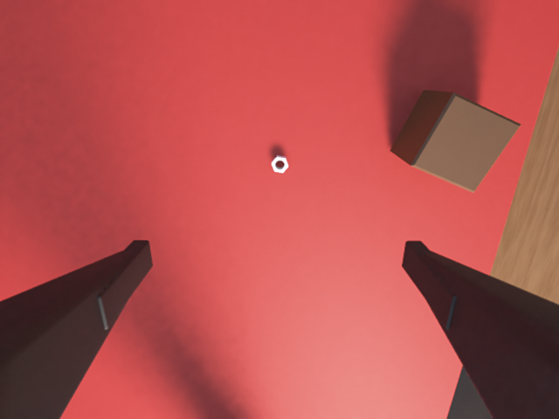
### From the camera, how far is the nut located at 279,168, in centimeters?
20.6 centimeters.

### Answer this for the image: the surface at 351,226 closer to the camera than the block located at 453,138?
No.

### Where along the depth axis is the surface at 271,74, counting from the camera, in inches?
7.4 inches.

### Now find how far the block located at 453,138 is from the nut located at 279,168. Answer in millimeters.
101 millimeters.

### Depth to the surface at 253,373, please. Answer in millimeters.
283 millimeters.

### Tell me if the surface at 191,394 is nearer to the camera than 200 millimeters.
No.

